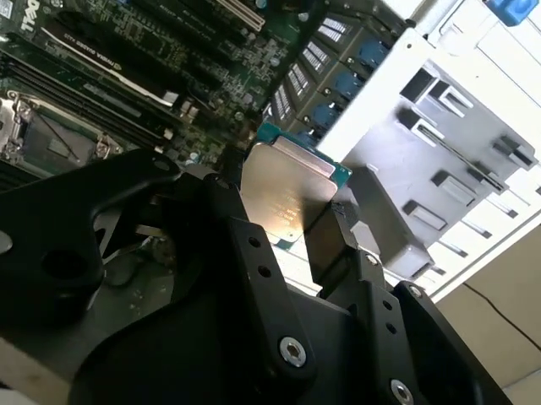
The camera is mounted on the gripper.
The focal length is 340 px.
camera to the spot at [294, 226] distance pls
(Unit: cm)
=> Roughly 15.3 cm.
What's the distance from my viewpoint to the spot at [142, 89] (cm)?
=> The spot at [142, 89] sits about 22.9 cm away.
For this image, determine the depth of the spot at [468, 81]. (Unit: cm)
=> Around 33.3 cm.
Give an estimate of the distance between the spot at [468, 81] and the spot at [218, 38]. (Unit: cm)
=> Just about 24.9 cm.
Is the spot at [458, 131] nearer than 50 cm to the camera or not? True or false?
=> true
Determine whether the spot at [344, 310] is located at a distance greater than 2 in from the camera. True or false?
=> true
